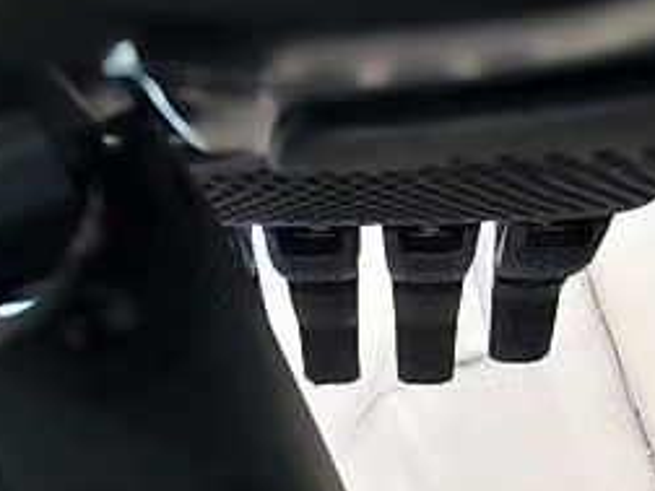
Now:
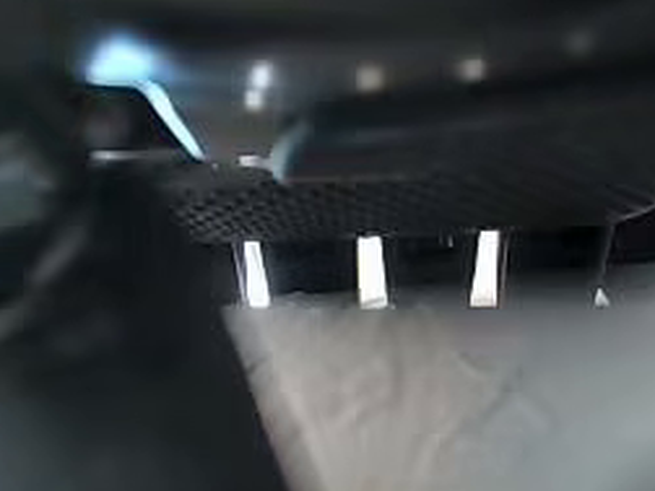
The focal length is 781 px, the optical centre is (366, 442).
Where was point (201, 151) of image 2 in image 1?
on the gripper
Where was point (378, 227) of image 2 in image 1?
on the gripper
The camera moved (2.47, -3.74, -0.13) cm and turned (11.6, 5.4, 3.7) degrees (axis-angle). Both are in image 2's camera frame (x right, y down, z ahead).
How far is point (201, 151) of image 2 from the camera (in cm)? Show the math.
In image 1: it moves with the camera, so can't triangulate
Estimated depth ≈ 5.8 cm
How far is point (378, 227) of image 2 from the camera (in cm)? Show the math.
In image 1: it moves with the camera, so can't triangulate
Estimated depth ≈ 8.4 cm
